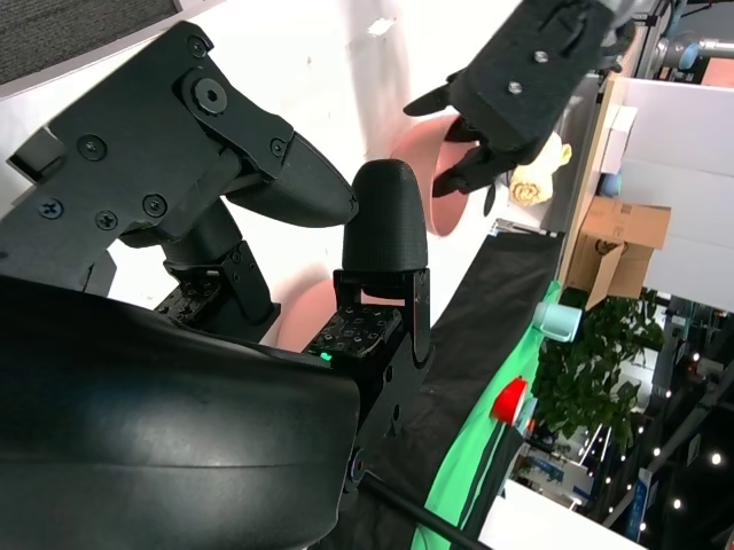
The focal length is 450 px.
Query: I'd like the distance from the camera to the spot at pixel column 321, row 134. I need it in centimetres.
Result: 32.7 cm
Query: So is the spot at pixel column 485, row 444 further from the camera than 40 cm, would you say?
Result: yes
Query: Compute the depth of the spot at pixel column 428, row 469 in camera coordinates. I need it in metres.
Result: 0.812 m
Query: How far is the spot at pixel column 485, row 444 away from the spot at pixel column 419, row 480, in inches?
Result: 7.4 in
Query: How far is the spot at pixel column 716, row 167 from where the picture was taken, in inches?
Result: 70.7 in
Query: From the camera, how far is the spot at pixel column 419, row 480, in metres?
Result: 0.802 m
